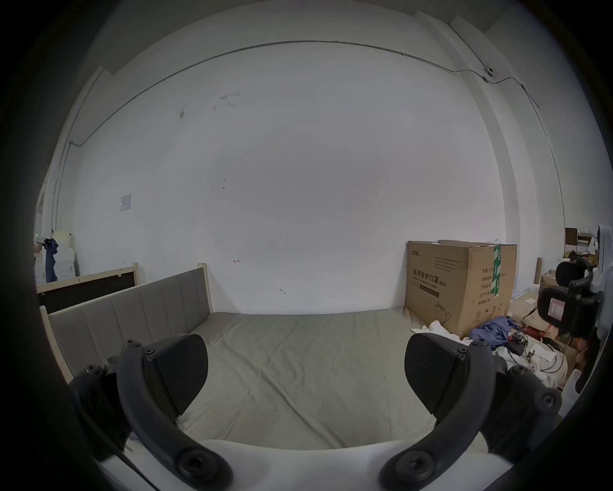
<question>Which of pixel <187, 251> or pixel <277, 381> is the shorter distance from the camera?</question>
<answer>Pixel <277, 381></answer>
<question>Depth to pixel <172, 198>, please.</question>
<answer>1.22 m</answer>
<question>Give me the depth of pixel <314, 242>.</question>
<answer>1.22 m</answer>
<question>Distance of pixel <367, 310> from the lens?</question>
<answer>1.23 m</answer>
